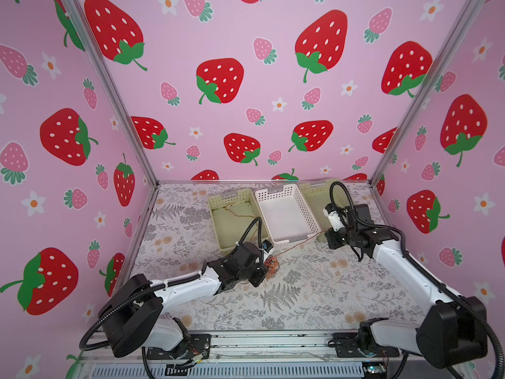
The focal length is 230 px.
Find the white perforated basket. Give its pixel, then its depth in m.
(285, 217), 1.066 m
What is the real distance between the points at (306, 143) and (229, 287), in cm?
76.0
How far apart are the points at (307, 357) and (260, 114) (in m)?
0.924
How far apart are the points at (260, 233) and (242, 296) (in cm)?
29.0
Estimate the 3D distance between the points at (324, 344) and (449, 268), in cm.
49.8
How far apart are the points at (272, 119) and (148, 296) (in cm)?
83.2
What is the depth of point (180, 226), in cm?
106.1
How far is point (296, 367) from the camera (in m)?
0.719
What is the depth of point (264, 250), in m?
0.742
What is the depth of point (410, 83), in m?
0.891
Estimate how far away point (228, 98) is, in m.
0.928
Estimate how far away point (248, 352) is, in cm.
74.5
